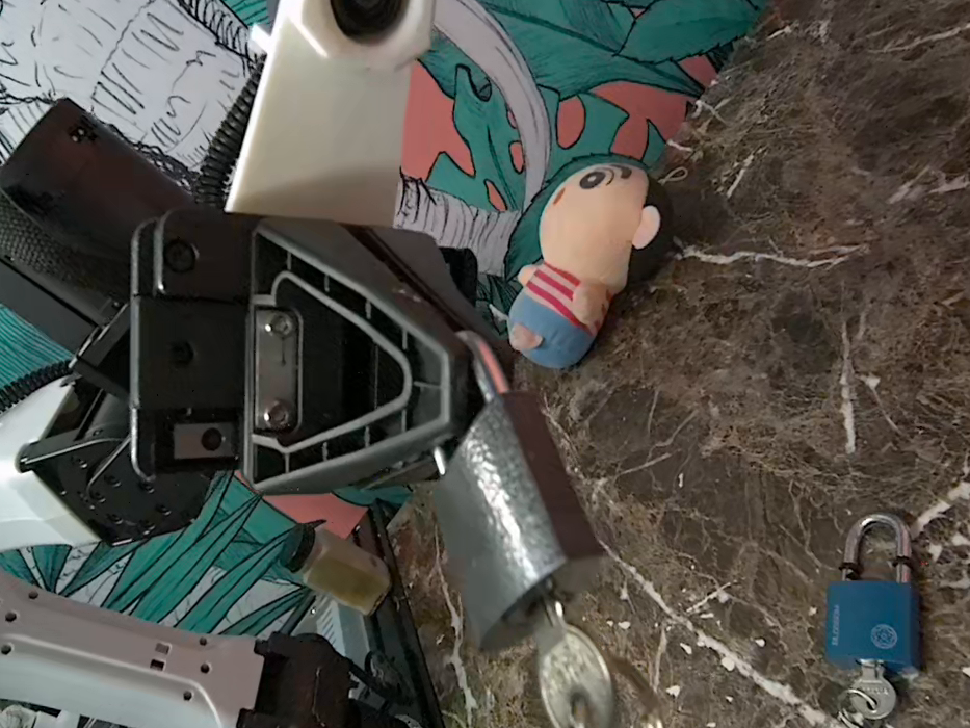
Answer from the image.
How far off is the padlock at pixel x=872, y=611 from whoever took this picture? Use inches. A rough figure will do. Format: JSON

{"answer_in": 13}

Actual length of the padlock at pixel x=872, y=611, please. Use inches. A rough figure will do. Format: JSON

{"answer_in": 3}

